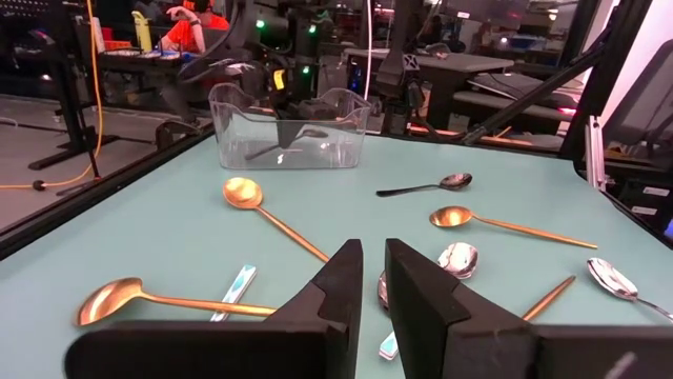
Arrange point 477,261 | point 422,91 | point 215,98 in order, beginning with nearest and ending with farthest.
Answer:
point 477,261
point 215,98
point 422,91

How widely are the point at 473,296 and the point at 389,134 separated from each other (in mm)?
721

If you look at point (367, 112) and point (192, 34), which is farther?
point (192, 34)

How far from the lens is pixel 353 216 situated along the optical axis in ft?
1.509

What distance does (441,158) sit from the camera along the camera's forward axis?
69.3cm

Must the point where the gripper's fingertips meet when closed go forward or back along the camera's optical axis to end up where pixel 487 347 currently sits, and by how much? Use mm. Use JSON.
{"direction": "back", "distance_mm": 64}

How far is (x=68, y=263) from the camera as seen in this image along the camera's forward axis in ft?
1.080

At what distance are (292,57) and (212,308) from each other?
38.7cm

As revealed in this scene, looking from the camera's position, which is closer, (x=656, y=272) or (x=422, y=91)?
(x=656, y=272)

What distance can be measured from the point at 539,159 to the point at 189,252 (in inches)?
28.71

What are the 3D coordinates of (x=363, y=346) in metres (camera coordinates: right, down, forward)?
(0.019, 0.127, 0.279)

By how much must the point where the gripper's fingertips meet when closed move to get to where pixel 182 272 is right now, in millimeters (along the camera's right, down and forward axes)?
(-165, 59, 225)

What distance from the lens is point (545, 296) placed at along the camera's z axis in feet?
1.155

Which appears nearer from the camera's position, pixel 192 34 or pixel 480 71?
pixel 480 71

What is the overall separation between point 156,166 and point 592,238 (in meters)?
0.655

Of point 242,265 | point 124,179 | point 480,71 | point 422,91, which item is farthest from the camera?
point 480,71

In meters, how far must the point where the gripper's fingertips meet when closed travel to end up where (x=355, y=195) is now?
0.408

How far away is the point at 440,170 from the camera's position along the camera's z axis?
0.635 metres

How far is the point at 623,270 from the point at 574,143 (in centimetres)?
40.2

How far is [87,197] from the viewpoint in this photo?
0.417 metres

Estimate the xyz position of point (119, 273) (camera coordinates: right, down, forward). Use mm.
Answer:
(-212, 77, 325)

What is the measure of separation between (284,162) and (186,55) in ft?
6.933

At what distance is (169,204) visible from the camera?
0.444 m

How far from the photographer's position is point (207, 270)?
34.1cm

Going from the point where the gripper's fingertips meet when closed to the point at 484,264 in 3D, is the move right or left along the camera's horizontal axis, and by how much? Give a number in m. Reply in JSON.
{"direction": "right", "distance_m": 0.157}

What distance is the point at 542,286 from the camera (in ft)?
1.208

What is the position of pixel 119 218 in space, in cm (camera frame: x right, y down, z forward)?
(-26.4, 3.1, 40.4)
